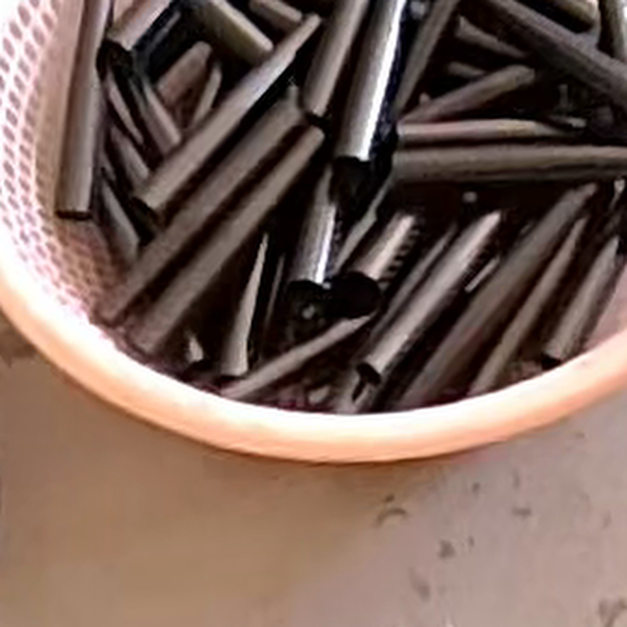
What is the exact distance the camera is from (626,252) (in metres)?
0.749

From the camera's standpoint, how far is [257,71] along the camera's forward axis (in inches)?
31.17

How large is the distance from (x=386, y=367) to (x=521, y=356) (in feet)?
0.273

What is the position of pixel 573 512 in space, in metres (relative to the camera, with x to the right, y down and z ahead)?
(0.130, 0.099, 0.737)

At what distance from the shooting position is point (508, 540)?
28.77 inches

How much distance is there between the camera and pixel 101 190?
789 millimetres

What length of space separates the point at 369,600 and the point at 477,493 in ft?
0.249

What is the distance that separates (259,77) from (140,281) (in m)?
0.132

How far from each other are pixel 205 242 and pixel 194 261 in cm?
1.1

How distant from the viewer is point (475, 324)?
2.383 ft

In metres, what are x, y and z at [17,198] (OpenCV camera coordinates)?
(-0.148, -0.058, 0.734)

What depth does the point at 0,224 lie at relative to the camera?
2.312 feet

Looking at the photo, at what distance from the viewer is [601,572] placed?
28.48 inches

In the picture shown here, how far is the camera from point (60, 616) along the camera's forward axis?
2.372 feet

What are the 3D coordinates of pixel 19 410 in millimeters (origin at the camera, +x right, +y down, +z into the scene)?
(-153, 50, 767)

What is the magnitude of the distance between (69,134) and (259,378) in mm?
173

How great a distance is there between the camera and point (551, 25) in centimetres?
79.2

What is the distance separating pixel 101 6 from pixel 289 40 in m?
0.105
